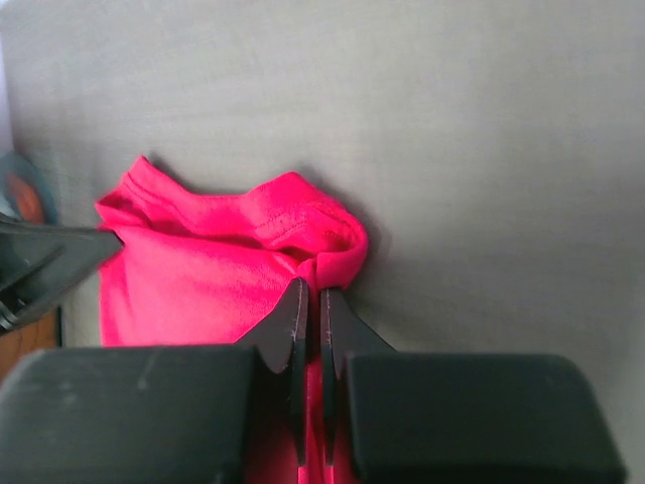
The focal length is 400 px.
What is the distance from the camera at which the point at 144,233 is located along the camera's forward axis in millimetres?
229

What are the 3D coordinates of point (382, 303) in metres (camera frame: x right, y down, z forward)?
(0.020, 0.021, 0.134)

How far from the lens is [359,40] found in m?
0.126

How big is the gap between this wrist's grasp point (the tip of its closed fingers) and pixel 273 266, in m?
0.019

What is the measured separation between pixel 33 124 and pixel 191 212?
362 millimetres

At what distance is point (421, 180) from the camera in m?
0.118

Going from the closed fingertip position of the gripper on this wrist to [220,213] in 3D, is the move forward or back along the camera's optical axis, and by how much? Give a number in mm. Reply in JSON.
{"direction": "forward", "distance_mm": 32}

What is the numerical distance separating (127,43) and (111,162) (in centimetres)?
8.6

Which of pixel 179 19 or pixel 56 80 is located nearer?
pixel 179 19

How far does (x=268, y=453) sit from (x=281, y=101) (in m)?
0.132

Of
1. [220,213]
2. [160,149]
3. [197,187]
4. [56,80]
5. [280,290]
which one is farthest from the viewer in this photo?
[56,80]

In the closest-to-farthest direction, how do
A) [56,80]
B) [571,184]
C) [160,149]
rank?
[571,184] < [160,149] < [56,80]

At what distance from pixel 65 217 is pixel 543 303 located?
43.1 cm

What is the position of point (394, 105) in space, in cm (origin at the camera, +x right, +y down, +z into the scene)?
(2.2, -4.2, 12.1)

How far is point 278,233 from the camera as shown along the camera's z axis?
0.154 metres

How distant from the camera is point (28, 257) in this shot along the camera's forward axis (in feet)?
0.845

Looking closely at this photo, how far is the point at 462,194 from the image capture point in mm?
110

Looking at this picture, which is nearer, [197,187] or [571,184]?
[571,184]

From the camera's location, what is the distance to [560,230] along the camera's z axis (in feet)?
0.309

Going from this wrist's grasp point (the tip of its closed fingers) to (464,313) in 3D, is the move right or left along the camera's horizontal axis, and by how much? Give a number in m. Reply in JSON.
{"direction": "right", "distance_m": 0.043}

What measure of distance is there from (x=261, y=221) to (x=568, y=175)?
0.108 metres

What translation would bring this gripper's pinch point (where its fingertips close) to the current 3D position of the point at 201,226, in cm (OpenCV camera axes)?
(-5.8, -2.5, 4.5)

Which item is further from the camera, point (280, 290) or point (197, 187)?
point (197, 187)

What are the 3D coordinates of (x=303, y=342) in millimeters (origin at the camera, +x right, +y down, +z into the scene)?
(-4, 22, 85)

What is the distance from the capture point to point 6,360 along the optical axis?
1.377 ft

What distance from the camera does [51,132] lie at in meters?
0.385

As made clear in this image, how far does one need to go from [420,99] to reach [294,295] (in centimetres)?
6.9
